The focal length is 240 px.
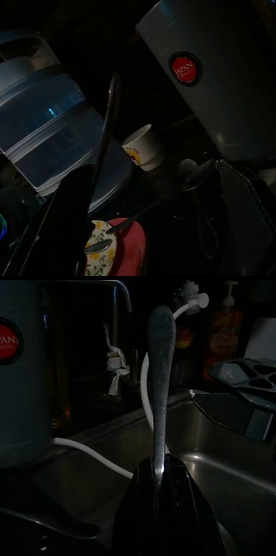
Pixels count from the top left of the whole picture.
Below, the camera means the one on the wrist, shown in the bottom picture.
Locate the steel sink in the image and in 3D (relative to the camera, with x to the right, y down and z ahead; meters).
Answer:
[234,469], at (0.245, 0.132, 0.603)

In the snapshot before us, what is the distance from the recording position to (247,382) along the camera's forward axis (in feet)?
0.374

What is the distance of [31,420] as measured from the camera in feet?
1.001

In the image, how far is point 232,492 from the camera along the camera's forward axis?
1.831ft

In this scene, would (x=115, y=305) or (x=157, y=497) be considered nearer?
(x=157, y=497)

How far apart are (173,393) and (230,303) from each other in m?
0.280

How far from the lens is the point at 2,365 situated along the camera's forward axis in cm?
25.5

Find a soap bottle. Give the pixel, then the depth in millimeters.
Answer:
(227,331), 626 millimeters

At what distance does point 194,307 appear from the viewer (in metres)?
0.464

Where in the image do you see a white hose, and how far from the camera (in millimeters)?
(93, 453), 396 millimeters

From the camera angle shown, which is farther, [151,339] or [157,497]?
[151,339]

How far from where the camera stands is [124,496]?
3.19 inches

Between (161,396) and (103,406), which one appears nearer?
(161,396)

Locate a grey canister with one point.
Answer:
(1, 375)

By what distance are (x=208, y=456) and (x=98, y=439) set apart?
0.331 metres

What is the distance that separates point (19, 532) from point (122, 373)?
33.0 cm

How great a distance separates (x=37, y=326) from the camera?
274 millimetres

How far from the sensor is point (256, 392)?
0.365 feet

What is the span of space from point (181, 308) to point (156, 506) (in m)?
0.435

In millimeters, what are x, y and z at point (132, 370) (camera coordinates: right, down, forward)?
(-12, -95, 483)

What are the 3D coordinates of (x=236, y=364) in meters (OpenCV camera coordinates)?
(0.050, -0.027, 0.119)

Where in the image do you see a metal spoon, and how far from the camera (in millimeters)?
[160,375], 100 millimeters
